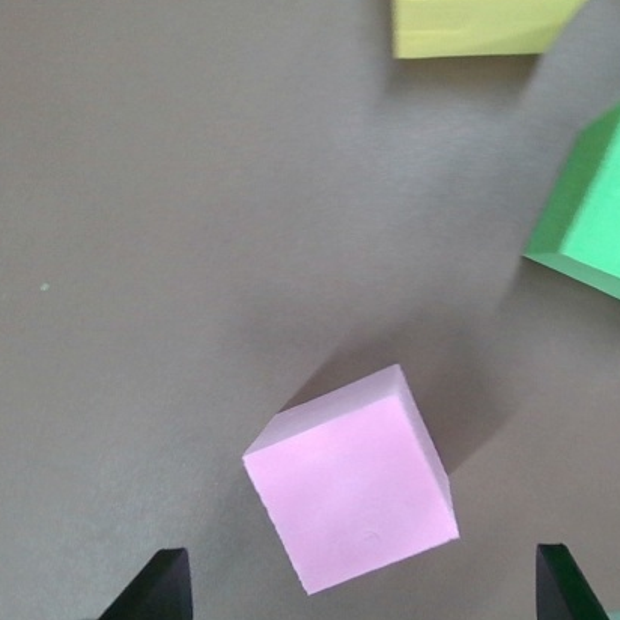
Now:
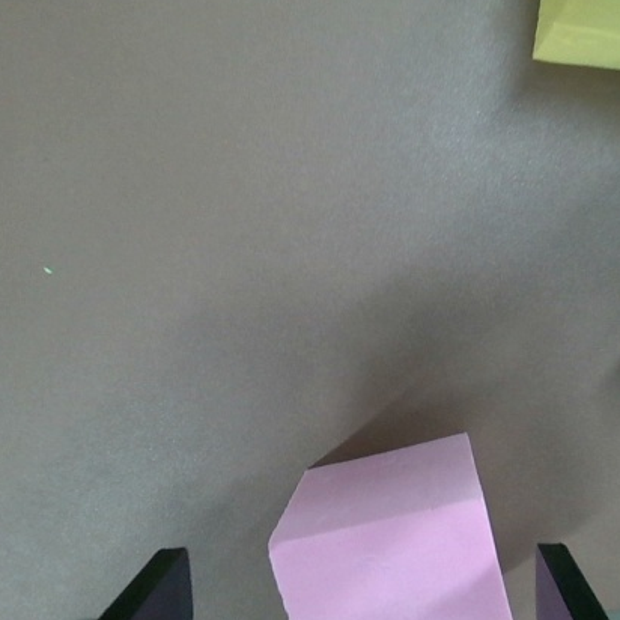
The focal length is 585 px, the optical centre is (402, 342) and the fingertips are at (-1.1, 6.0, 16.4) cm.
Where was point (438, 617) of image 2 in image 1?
[381, 492]
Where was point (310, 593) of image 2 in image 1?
[281, 489]
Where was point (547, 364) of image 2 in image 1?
[452, 298]
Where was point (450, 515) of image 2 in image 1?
[375, 411]
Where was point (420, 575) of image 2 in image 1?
[362, 461]
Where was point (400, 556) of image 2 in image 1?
[344, 449]
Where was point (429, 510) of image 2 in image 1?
[361, 409]
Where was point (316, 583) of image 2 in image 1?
[285, 480]
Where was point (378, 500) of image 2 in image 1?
[324, 415]
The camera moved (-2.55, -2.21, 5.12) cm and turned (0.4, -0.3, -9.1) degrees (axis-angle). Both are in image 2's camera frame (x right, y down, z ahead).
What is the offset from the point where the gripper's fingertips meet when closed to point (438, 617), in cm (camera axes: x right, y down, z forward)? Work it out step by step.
Same point in image 1: (381, 492)
Lens distortion: small
Corrected for the turn = (381, 492) rotated by (-0.4, 0.3, 9.1) degrees = (360, 491)
Shift in y = 491 − 617 = -126 px
Pixels from centre = 491 − 342 = 149 px
Depth = (focal length × move down − pixels from centre × move ahead) / shift = (585 × (-2.21) − 149 × 5.12) / (-126) = (-1292.85 − 762.88) / (-126) = -2055.73 / (-126) = 16.3 cm
Right of the camera = (x − centre x) × depth / focal length = (438 − 402) × 16.3 / 585 = 1.0 cm
Down from the camera = (y − centre y) × depth / focal length = (617 − 342) × 16.3 / 585 = 7.7 cm
Offset = (right, down, depth) − fingertips = (1.0, 7.7, 16.3) − (-1.1, 6.0, 16.4) = (2.1, 1.7, -0.1) cm
Between the fingers? maybe
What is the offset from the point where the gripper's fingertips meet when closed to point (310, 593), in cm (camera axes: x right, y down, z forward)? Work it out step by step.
Same point in image 1: (281, 489)
Lens distortion: small
Corrected for the turn = (281, 489) rotated by (-0.4, 0.3, 9.1) degrees = (262, 472)
Shift in y = 472 − 593 = -121 px
Pixels from centre = 472 − 342 = 130 px
Depth = (focal length × move down − pixels from centre × move ahead) / shift = (585 × (-2.21) − 130 × 5.12) / (-121) = (-1292.85 − 665.6) / (-121) = -1958.45 / (-121) = 16.2 cm
Right of the camera = (x − centre x) × depth / focal length = (310 − 402) × 16.2 / 585 = -2.5 cm
Down from the camera = (y − centre y) × depth / focal length = (593 − 342) × 16.2 / 585 = 7.0 cm
Offset = (right, down, depth) − fingertips = (-2.5, 7.0, 16.2) − (-1.1, 6.0, 16.4) = (-1.4, 1.0, -0.2) cm
Between the fingers? yes
